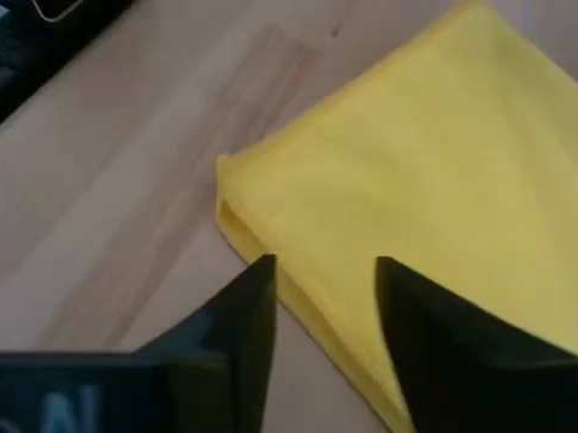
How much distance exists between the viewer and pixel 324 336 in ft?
0.473

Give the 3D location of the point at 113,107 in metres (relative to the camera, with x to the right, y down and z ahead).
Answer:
(-0.076, -0.047, 0.167)

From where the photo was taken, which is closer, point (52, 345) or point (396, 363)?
point (396, 363)

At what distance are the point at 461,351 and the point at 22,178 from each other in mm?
162

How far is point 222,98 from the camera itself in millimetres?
176

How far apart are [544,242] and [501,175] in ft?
0.118

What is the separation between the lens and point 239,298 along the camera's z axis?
0.080 m

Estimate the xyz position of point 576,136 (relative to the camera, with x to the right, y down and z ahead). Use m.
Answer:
(0.151, -0.042, 0.204)

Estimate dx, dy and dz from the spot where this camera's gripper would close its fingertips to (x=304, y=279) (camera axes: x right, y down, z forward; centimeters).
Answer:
(-0.4, 0.6, 4.1)

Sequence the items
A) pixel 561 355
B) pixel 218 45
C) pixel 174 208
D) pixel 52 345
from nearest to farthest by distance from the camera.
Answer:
pixel 561 355, pixel 52 345, pixel 174 208, pixel 218 45

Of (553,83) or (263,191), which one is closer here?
(263,191)

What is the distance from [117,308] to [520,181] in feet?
0.609

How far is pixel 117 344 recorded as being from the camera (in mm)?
134

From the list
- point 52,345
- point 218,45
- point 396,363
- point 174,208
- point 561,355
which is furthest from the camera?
point 218,45

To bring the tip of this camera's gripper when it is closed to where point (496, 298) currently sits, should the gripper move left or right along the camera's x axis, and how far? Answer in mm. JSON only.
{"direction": "right", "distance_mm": 77}

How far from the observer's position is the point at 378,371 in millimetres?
142

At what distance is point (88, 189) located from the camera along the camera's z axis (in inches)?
6.00

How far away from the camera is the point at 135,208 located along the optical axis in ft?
0.499

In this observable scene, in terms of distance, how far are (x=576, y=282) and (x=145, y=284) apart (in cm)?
18.2

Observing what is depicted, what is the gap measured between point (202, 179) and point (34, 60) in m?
0.088

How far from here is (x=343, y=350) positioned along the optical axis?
0.143 metres

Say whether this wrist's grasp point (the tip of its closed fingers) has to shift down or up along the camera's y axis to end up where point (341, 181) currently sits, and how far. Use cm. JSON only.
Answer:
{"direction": "up", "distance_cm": 3.4}

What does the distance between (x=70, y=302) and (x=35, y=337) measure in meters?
0.015

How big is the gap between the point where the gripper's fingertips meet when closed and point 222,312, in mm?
42

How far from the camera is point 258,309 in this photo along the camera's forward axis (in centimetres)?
8.7

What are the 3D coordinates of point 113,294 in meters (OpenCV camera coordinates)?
(-0.063, 0.028, 0.140)

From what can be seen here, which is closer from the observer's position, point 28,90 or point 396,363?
point 396,363
